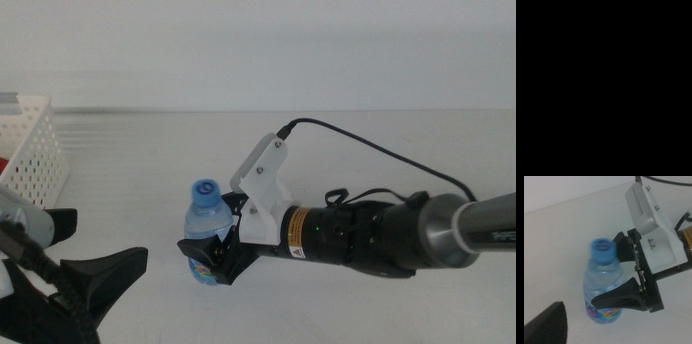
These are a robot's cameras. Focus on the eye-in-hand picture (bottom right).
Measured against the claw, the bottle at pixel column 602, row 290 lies left.
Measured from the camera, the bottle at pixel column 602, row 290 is 0.283 m away.
